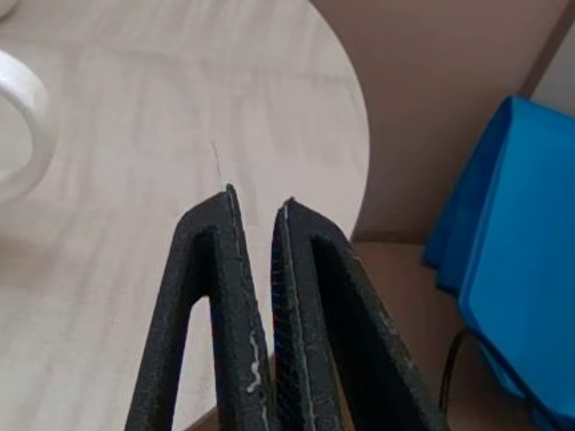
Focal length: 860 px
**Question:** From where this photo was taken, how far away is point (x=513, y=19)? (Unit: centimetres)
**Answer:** 73.4

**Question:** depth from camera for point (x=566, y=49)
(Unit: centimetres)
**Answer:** 72.6

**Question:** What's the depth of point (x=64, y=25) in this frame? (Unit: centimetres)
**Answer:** 43.5

